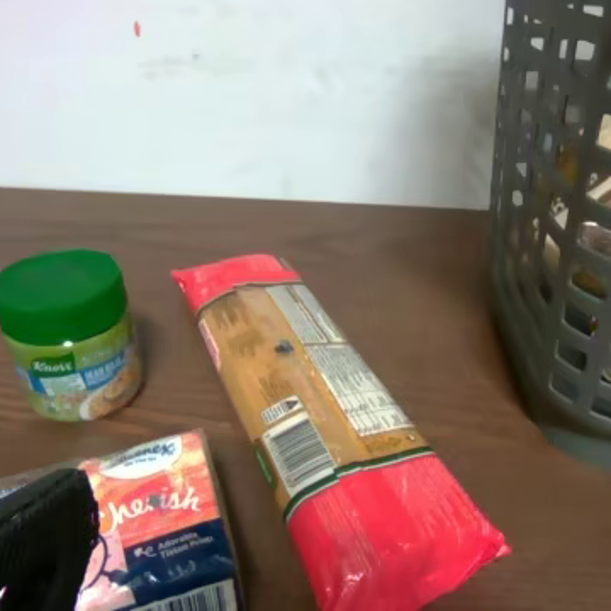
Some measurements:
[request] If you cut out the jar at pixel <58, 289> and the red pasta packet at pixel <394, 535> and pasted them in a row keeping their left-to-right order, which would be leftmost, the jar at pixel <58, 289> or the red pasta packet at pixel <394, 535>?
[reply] the jar
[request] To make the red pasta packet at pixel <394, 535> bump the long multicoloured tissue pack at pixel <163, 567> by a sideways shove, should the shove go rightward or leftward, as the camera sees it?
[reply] leftward
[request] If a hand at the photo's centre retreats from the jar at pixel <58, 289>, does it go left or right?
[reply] right
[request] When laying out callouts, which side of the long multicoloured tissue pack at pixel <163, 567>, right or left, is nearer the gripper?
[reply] right
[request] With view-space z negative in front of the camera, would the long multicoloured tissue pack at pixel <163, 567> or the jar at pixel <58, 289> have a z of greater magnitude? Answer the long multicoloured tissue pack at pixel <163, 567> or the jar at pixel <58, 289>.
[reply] the jar
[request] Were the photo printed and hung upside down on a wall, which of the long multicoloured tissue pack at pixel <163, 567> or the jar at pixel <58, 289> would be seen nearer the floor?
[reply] the jar
